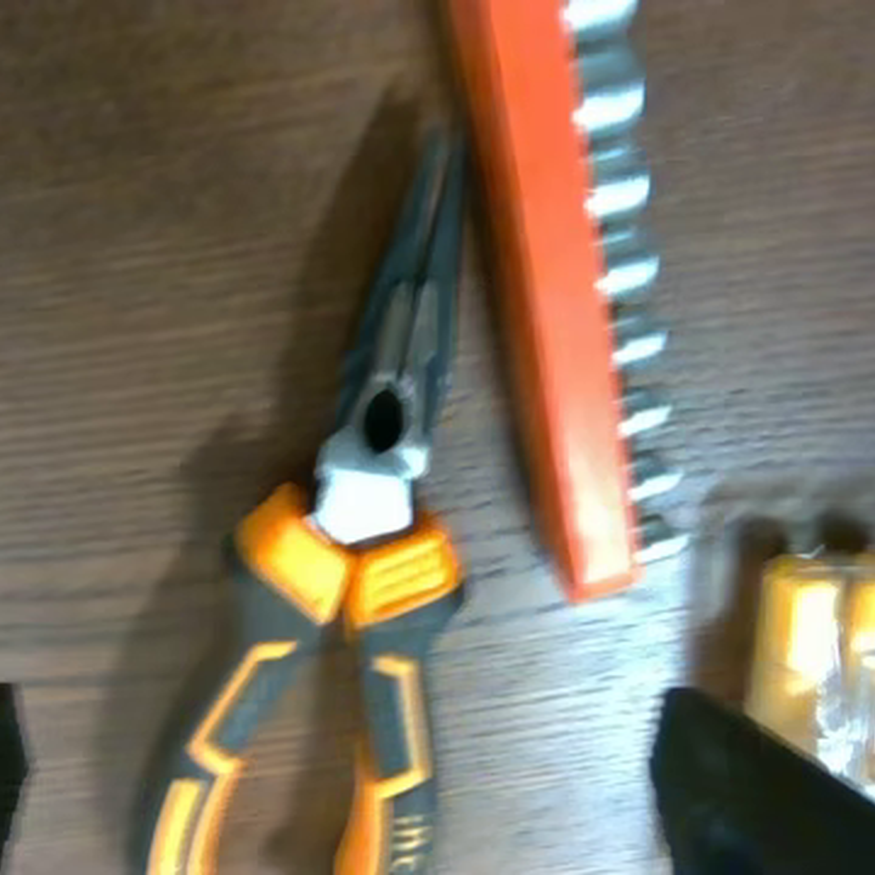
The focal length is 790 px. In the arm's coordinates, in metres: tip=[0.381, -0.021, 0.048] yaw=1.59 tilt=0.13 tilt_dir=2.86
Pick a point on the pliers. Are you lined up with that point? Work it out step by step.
Pliers: pixel (343, 550)
Where the gripper would land: (319, 576)
Error right in the image ~ 0.004 m
Error up in the image ~ 0.004 m
Image right, in the arm's axes = (cos(yaw), sin(yaw)) = (cos(1.59), sin(1.59)) = (-0.019, 1.000)
Image up, in the arm's axes = (-sin(yaw), cos(yaw)) = (-1.000, -0.019)
Move = error right * image right + error up * image up = 0.004 * (-0.019, 1.000) + 0.004 * (-1.000, -0.019) = (-0.004, 0.004) m
Goal = tip + move = (0.381, -0.021) + (-0.004, 0.004) = (0.377, -0.017) m
Length of the move = sqrt((-0.004)**2 + 0.004**2) = 0.006 m
Lined up (within 0.02 m)? 0.006 < 0.02, so yes
